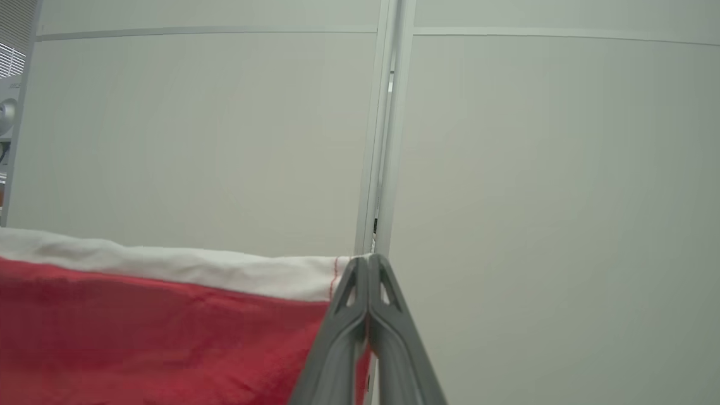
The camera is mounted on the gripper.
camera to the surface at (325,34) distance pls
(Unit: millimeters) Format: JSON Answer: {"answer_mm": 751}
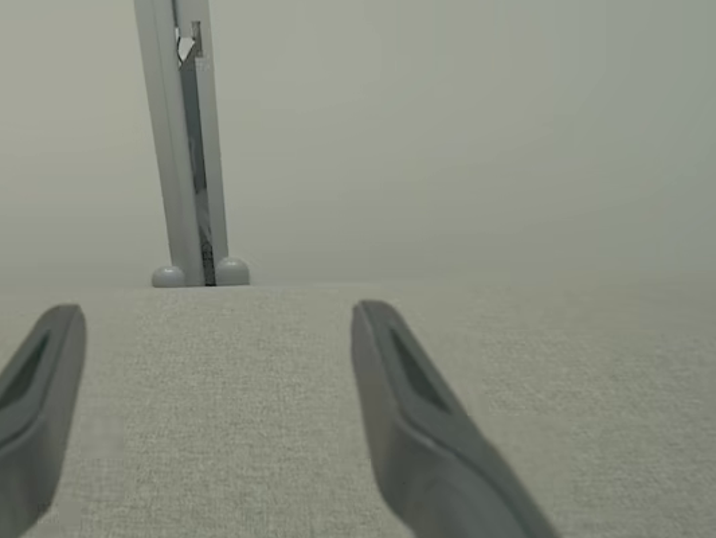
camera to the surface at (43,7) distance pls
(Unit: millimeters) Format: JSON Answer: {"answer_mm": 600}
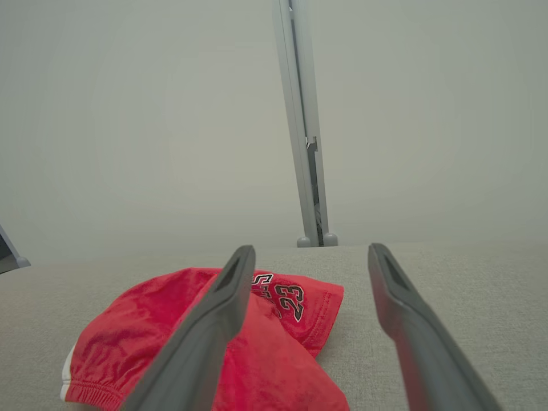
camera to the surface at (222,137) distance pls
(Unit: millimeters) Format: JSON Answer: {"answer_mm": 724}
